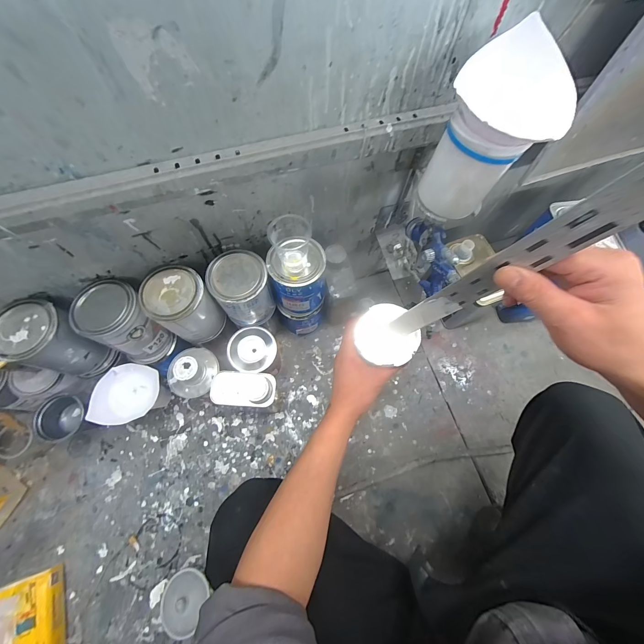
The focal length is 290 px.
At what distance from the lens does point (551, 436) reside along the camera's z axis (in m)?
0.43

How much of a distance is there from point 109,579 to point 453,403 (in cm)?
82.6

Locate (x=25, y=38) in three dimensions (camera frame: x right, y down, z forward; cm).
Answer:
(-24.3, -23.2, 23.6)

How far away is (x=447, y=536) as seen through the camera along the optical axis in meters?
0.62

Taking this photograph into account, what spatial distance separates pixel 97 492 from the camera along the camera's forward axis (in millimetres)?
619

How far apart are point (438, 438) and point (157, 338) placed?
25.86 inches

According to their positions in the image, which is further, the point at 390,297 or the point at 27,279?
the point at 390,297

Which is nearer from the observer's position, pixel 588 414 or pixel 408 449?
pixel 588 414

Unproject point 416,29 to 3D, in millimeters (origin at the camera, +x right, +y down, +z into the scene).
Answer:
(103, -316, 310)

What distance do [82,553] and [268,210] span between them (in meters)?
0.78

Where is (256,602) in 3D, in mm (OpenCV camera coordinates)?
(-60, 258, 264)

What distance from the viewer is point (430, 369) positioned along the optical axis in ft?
2.42

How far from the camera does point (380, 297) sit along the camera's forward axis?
2.589 ft

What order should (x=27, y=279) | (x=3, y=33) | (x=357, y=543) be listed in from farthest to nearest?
(x=27, y=279)
(x=357, y=543)
(x=3, y=33)

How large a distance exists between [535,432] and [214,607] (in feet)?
1.61

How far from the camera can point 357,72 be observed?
0.33 m

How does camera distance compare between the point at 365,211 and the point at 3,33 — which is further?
the point at 365,211

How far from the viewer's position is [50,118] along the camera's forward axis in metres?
0.29

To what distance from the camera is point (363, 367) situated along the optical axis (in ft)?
1.28

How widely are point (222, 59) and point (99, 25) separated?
9.9 centimetres

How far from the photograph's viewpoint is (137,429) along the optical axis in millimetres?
666

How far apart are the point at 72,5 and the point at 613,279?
459 mm

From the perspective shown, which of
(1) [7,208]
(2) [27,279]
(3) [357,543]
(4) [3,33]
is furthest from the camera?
(2) [27,279]
